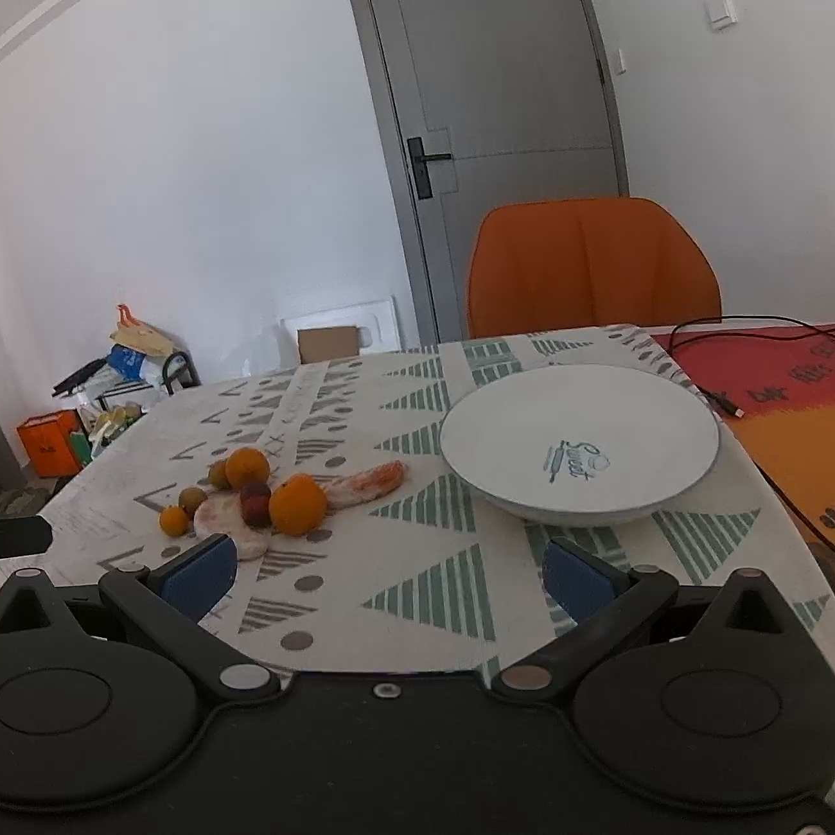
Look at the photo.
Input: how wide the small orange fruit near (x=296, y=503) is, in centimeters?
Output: 4.3 centimeters
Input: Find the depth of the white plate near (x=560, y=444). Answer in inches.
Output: 14.3 inches
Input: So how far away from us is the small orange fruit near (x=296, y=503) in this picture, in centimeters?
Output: 32.9 centimeters
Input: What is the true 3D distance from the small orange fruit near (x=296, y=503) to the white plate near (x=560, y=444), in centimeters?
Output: 20.7 centimeters
